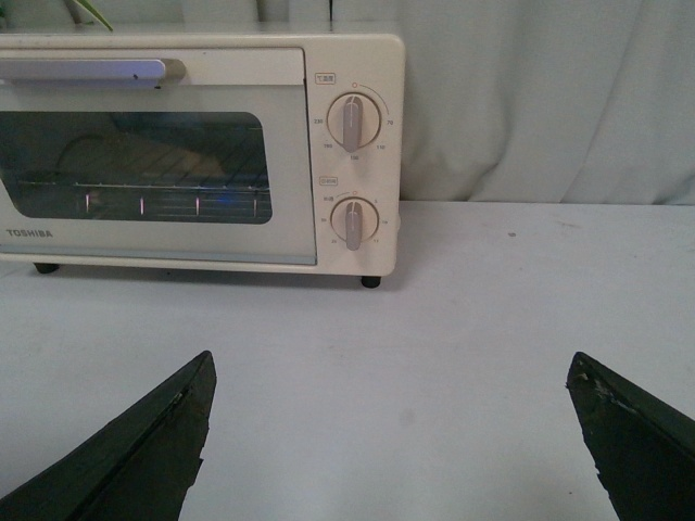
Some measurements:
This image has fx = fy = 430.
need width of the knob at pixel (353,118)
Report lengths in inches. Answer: The knob at pixel (353,118): about 1.4 in.
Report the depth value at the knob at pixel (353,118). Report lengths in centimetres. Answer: 28.0 cm or so.
